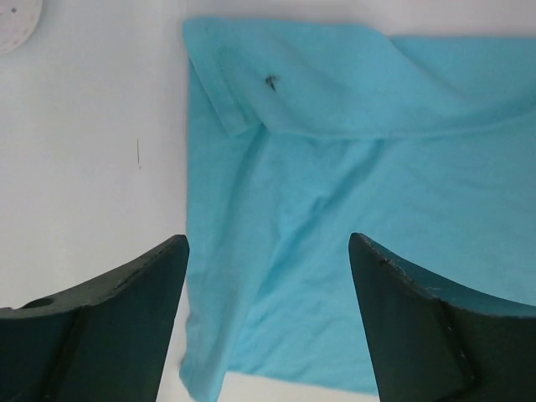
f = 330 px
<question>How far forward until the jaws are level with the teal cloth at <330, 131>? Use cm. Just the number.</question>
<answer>13.8</answer>
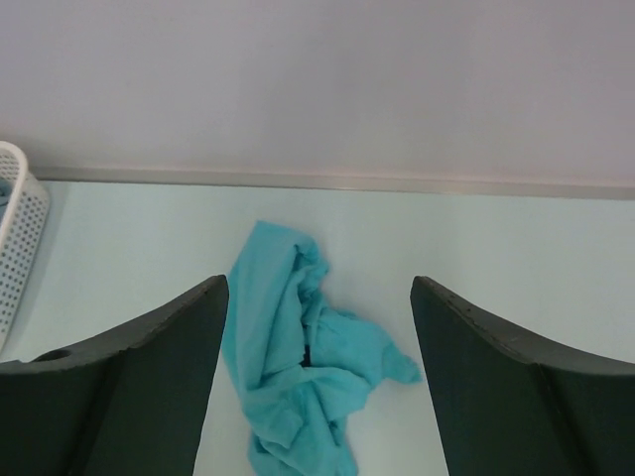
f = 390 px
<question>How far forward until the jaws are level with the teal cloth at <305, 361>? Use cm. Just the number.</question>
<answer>8.4</answer>
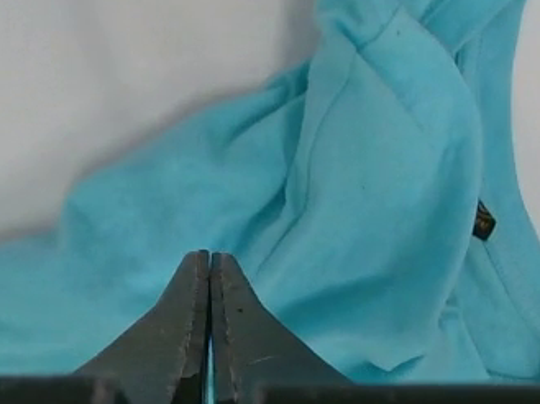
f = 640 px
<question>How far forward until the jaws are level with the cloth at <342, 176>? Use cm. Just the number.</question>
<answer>7.9</answer>
